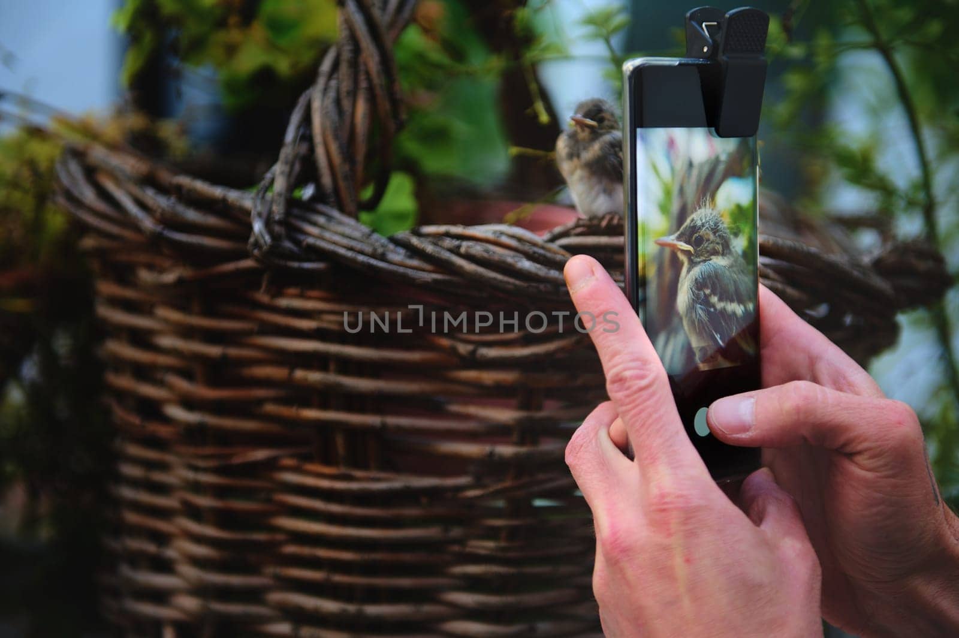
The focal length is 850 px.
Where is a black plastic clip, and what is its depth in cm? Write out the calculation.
Location: (730, 65)
Edge pixels: (721, 9), (739, 137)
Size in pixels = sqrt((739 - 721)**2 + (137 - 9)**2) = 129 px
Actual size ~ 4.3 cm
Distance = focal length * actual size / size in pixels = 850 * 4.3 / 129 = 28.3 cm
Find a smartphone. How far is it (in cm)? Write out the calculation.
Location: (693, 244)
Edge pixels: (664, 57), (724, 478)
Size in pixels = sqrt((724 - 664)**2 + (478 - 57)**2) = 425 px
Actual size ~ 14.6 cm
Distance = focal length * actual size / size in pixels = 850 * 14.6 / 425 = 29.2 cm
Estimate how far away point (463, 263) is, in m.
0.333
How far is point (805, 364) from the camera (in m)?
0.336
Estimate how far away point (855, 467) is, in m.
0.302
